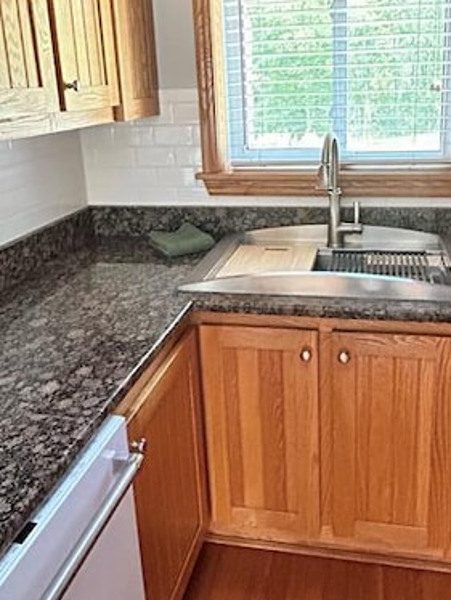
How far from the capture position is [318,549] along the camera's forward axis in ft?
6.49

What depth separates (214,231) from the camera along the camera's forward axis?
225 cm

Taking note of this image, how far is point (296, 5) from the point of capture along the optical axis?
6.46 ft

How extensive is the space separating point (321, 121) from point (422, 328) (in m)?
0.88

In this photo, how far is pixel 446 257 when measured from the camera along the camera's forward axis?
1882mm

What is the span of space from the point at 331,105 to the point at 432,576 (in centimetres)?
152

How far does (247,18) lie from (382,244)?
2.97ft

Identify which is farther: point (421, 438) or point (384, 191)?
point (384, 191)

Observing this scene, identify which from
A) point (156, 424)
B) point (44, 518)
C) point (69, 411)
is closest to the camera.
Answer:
point (44, 518)

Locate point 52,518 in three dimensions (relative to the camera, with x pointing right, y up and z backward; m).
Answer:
(-0.26, -0.33, -1.00)

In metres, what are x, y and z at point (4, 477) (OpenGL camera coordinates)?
(-0.34, -0.27, -1.02)

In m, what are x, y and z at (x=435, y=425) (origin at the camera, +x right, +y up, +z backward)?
(0.57, -0.33, -1.69)

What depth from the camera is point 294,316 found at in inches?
65.8

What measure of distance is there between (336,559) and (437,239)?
41.4 inches

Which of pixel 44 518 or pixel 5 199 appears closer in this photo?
pixel 44 518

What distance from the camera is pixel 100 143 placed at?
2253 mm

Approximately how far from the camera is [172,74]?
211cm

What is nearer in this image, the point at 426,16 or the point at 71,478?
the point at 71,478

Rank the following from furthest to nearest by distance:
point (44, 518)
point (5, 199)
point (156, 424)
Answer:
point (5, 199) → point (156, 424) → point (44, 518)

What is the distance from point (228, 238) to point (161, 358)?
760mm

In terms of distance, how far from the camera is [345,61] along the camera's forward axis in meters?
2.00

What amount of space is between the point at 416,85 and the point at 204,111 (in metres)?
0.73

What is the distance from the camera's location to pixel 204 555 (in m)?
2.03
